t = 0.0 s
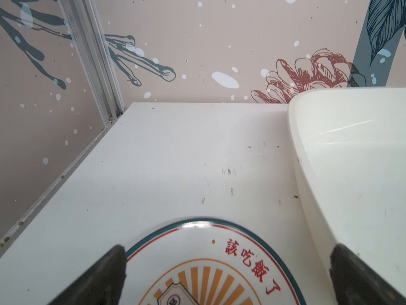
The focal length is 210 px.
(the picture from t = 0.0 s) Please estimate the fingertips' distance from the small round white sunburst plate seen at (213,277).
Distance is 12.1 cm.
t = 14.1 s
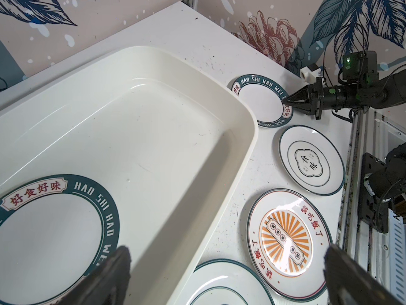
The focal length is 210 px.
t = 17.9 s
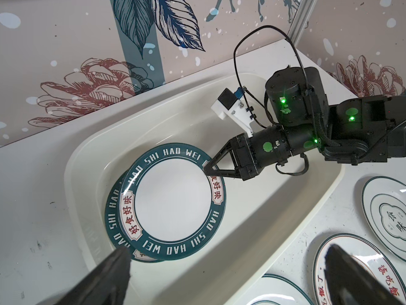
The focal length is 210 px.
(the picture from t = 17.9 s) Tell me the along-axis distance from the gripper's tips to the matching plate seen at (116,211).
Roughly 20.8 cm ahead of the tips.
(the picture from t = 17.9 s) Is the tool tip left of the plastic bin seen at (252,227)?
yep
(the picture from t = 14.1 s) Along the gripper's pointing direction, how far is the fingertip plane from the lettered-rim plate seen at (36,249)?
Something like 13.1 cm.
